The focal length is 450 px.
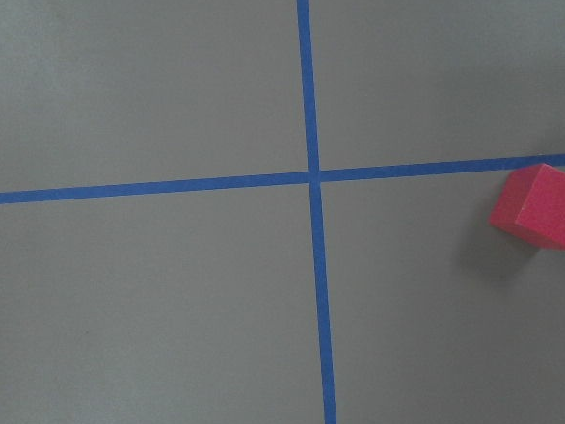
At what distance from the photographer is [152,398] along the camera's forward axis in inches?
15.28

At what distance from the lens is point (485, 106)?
0.382 meters

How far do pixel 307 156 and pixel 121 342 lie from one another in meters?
0.230

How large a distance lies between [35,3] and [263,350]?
366 millimetres

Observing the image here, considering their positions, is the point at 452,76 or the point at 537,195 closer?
the point at 537,195

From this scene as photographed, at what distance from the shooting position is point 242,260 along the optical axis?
387 millimetres

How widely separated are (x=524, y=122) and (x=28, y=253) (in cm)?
44.4

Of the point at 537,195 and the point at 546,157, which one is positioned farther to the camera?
the point at 546,157

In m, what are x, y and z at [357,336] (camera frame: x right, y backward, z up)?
(0.064, -0.384, -0.107)

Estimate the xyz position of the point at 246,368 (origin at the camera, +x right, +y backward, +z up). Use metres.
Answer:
(-0.031, -0.386, -0.136)

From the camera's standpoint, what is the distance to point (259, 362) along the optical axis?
0.386 metres

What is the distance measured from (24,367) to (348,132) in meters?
0.352

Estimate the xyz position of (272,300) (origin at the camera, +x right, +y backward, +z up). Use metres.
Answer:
(-0.009, -0.386, -0.076)

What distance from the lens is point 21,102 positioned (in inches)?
15.43

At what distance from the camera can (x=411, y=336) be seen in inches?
15.07

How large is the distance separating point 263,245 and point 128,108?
0.168 metres

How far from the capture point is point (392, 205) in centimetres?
38.4

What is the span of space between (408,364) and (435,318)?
0.046m

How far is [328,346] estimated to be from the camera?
0.385 meters

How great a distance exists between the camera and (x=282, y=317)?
15.18 inches
